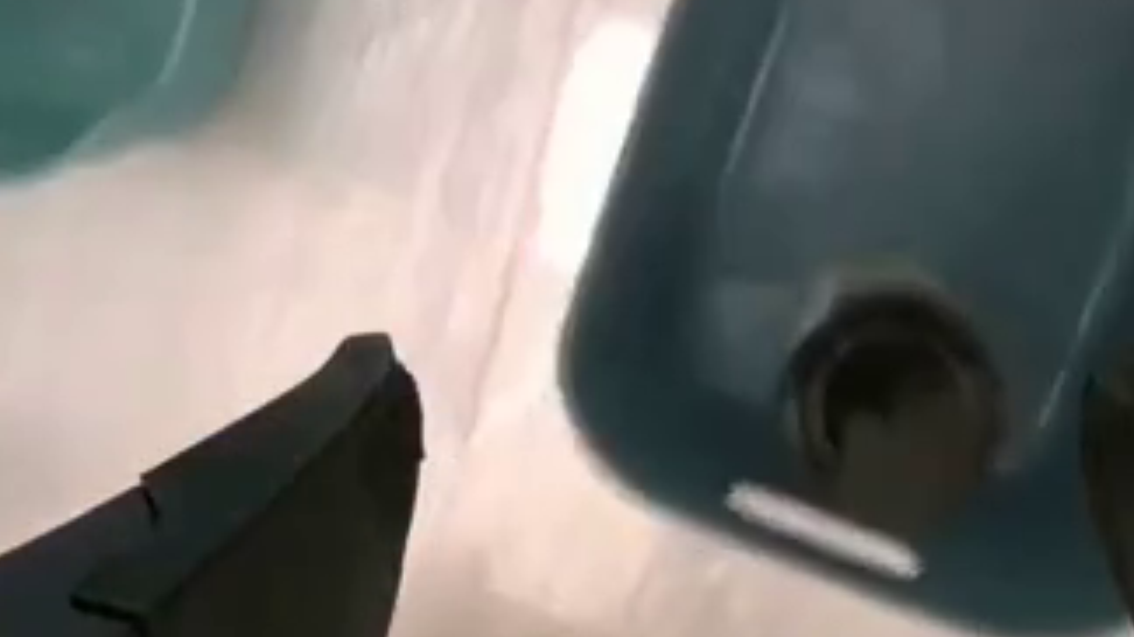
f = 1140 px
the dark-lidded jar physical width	1.6 in
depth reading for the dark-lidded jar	8.6 in
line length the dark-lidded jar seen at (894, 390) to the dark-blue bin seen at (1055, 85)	5.2 in
